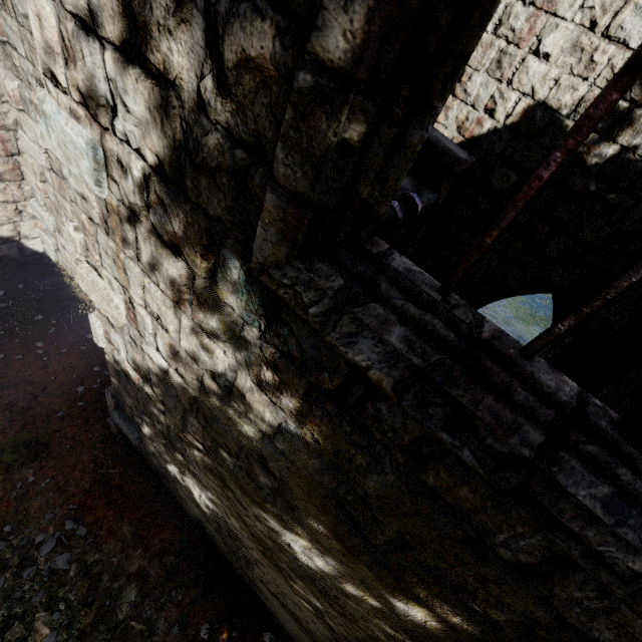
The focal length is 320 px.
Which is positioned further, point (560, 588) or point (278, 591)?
point (278, 591)

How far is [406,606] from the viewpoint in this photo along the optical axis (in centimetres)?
205

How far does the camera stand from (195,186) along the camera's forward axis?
1.51 metres

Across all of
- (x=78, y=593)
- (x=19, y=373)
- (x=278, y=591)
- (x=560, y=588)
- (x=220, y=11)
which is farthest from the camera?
(x=19, y=373)

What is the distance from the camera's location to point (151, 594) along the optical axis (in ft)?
14.9

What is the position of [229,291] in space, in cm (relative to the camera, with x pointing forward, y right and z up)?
(170, -49, 16)

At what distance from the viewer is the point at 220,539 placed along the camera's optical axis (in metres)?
4.51

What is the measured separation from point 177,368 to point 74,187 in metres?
1.53

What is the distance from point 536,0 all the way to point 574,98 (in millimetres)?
1380

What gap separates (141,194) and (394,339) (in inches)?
64.7

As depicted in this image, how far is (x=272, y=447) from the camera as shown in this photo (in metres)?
2.24

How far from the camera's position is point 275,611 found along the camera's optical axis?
4402 mm

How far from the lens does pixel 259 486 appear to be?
8.92 feet

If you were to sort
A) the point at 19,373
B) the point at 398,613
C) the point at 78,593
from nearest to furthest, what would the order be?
the point at 398,613 < the point at 78,593 < the point at 19,373

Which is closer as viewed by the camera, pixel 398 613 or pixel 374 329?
pixel 374 329

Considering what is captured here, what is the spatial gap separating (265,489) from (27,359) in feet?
20.6

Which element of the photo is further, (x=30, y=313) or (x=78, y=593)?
(x=30, y=313)

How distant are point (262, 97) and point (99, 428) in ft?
21.5

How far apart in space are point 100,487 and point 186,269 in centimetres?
524

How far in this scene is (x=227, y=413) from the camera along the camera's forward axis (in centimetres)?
246

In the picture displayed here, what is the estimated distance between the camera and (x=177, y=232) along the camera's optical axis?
1.78 metres

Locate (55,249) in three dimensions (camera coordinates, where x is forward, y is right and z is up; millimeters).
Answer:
(7559, -6248, 1689)

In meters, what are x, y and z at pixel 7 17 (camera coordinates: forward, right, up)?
(4.36, -4.26, 4.12)
